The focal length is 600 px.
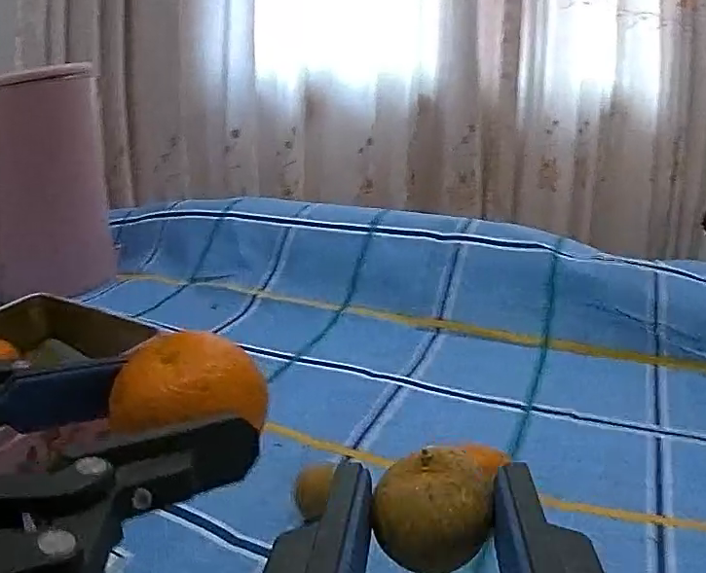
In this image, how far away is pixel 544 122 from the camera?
1672 millimetres

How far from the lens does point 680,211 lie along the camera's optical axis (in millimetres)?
2136

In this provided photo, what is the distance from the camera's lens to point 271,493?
26.4cm

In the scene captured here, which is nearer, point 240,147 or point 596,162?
point 240,147

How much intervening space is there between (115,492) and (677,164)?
2430mm

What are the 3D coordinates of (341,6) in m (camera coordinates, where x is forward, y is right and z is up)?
(1.273, -0.041, 0.646)

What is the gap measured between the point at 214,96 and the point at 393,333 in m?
0.915

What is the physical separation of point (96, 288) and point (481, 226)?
1.187ft

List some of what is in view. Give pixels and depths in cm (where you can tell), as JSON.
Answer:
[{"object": "small orange", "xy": [482, 455]}, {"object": "open tin box", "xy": [60, 319], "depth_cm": 39.2}, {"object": "pink kettle", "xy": [21, 182], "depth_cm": 48.0}, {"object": "small brown fruit", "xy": [314, 487]}, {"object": "brownish round fruit", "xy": [432, 511], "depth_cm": 10.6}]

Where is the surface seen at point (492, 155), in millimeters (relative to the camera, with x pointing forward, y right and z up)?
(1580, 375, 364)

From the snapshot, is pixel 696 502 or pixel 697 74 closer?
pixel 696 502

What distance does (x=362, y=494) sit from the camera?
0.350 feet

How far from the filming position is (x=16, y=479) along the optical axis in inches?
4.01

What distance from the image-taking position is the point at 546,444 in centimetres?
29.4

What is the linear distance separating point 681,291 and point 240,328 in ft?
1.060

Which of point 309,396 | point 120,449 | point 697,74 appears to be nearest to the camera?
point 120,449

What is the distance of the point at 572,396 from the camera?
335 mm

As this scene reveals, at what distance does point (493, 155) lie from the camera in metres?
1.585
